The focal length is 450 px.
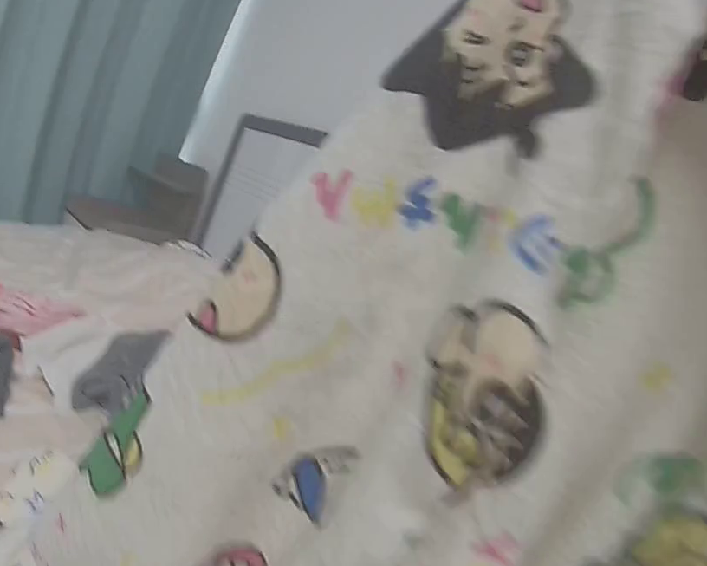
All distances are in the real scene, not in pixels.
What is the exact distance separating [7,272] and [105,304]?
22.3 cm

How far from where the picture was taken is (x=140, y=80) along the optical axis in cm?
139.4

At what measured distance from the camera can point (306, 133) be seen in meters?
1.17

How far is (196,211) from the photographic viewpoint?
141.6cm

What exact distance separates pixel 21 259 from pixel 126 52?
3.059ft

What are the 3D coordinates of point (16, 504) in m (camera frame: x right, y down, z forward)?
(-0.272, 0.171, 0.265)

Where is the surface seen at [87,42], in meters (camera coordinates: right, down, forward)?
(-0.763, -0.789, 1.188)

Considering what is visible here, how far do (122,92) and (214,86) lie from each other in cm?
31.7

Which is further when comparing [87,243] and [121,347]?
[87,243]

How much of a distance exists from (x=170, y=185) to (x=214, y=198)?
0.539ft

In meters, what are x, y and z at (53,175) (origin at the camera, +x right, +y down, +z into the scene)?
(-0.955, -0.402, 1.282)

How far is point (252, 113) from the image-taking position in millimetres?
1357

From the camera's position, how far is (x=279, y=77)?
51.67 inches

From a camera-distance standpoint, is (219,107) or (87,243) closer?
(87,243)

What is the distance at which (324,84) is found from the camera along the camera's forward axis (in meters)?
1.19

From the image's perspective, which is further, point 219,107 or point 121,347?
point 219,107

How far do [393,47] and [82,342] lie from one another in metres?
0.98

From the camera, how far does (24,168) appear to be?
1166 millimetres

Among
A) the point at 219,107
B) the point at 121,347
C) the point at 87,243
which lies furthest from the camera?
the point at 219,107

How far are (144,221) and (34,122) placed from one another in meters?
0.47

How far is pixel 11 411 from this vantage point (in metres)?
0.37

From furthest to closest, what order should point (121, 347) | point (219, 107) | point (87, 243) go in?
point (219, 107) > point (87, 243) > point (121, 347)

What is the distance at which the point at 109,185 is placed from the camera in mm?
1474
